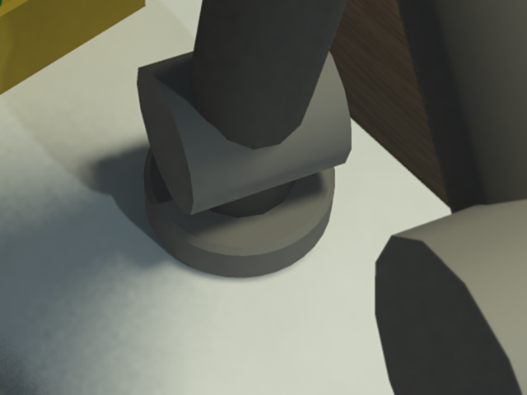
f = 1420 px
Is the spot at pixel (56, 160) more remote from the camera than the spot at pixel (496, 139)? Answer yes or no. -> yes
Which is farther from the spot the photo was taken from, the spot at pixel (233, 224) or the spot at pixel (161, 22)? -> the spot at pixel (161, 22)
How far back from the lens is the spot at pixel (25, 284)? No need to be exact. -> 90 cm
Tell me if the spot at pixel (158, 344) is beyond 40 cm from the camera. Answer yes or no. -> yes
